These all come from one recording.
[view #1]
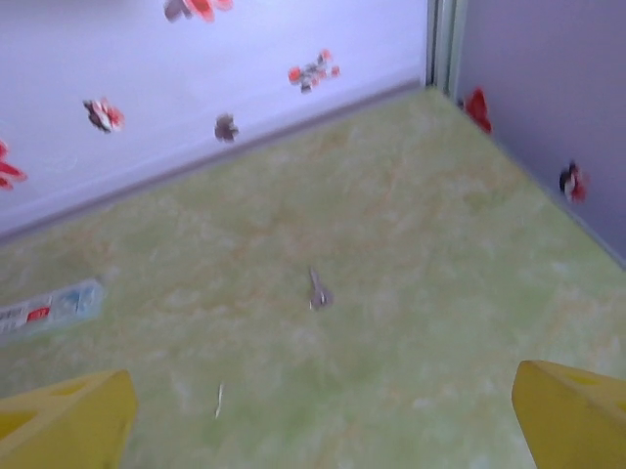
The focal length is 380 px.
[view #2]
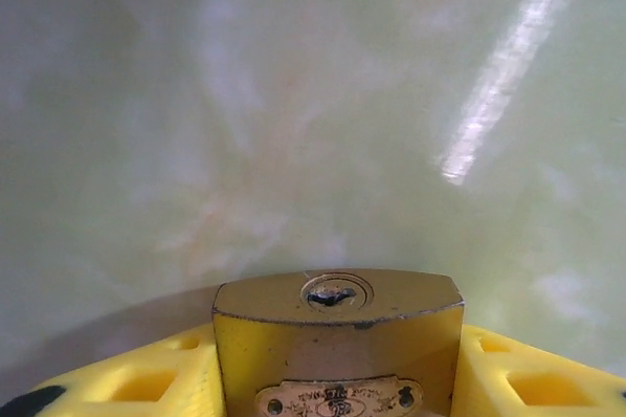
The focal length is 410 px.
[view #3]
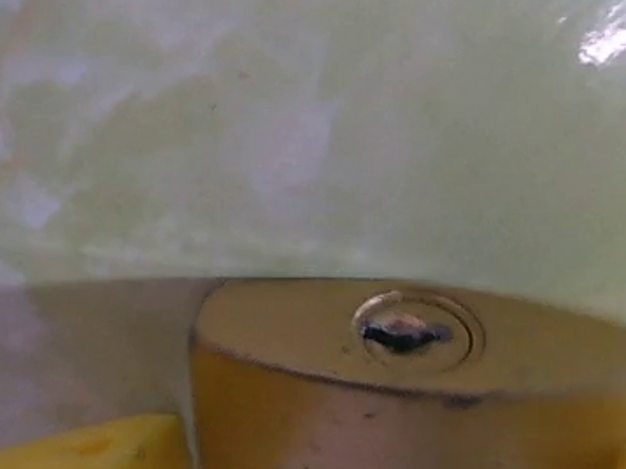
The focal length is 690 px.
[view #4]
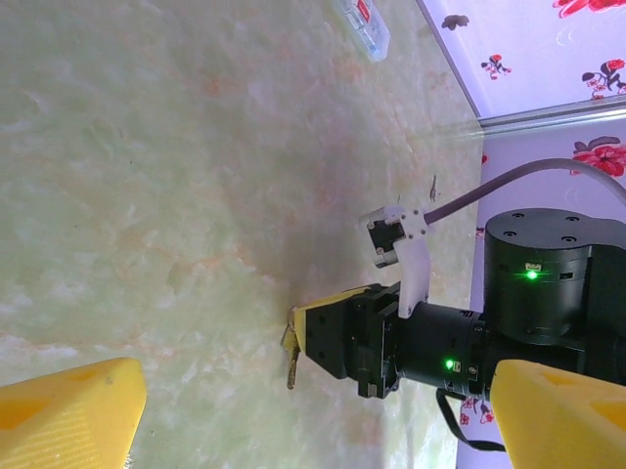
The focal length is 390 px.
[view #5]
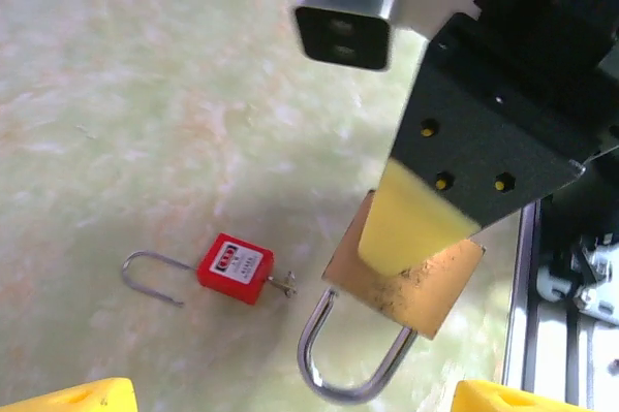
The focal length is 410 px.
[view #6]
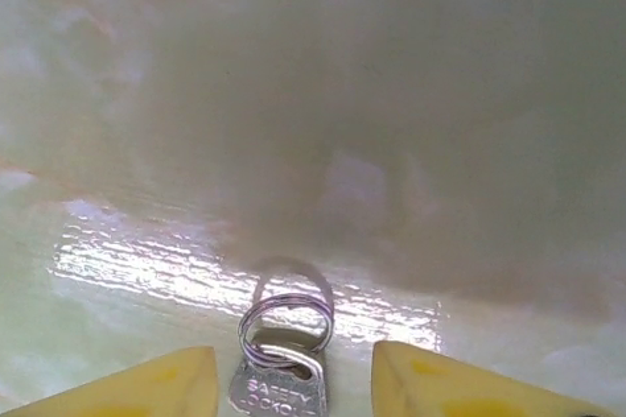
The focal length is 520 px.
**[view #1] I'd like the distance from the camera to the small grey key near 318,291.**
36.7 centimeters

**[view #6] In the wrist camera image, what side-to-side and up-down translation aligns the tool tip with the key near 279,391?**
0.3 centimeters to the left, then 2.8 centimeters down

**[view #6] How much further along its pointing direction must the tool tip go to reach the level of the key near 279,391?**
2.0 centimeters

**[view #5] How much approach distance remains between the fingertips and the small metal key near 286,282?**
18.7 centimeters

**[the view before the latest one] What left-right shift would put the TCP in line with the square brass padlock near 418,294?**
4.4 centimeters to the right

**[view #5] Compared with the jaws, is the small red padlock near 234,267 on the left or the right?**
left

